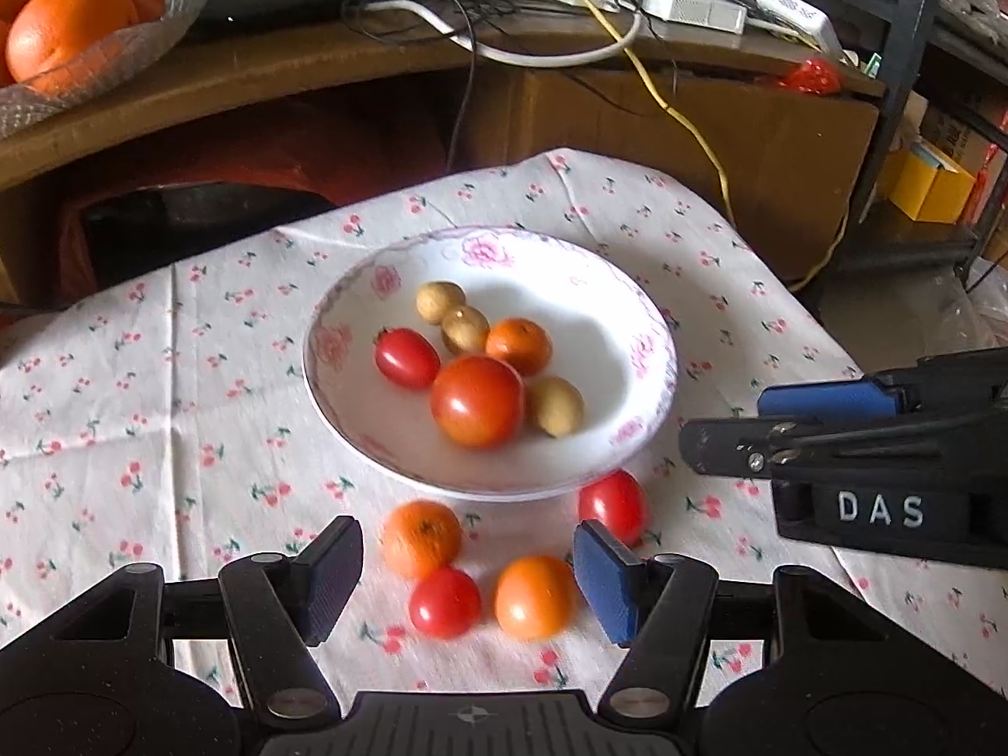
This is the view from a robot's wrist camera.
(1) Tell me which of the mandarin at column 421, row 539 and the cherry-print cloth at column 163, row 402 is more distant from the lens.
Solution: The cherry-print cloth
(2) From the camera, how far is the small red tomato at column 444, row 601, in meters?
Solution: 0.21 meters
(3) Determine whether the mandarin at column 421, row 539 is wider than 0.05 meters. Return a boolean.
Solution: False
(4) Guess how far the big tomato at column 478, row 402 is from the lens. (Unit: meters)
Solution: 0.25 meters
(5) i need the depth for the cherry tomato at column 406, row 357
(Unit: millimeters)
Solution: 282 millimeters
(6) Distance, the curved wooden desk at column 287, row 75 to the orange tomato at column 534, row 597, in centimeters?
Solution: 32 centimeters
